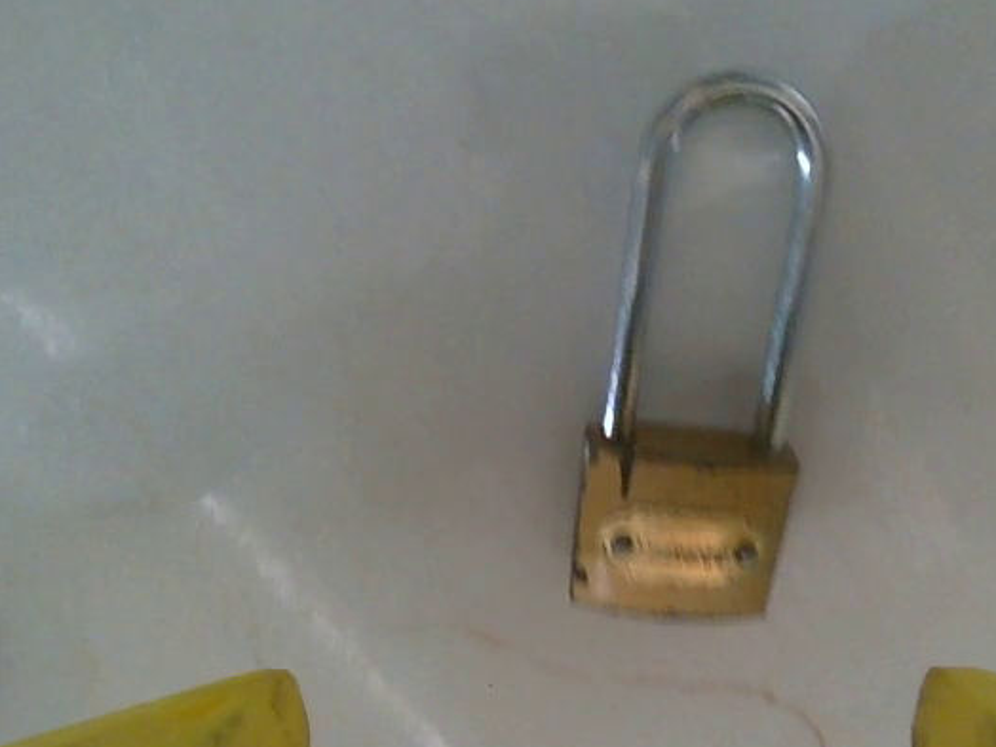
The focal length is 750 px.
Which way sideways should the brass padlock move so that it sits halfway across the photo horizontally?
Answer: left
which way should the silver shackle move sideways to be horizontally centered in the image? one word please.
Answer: left
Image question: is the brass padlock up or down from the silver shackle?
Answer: down
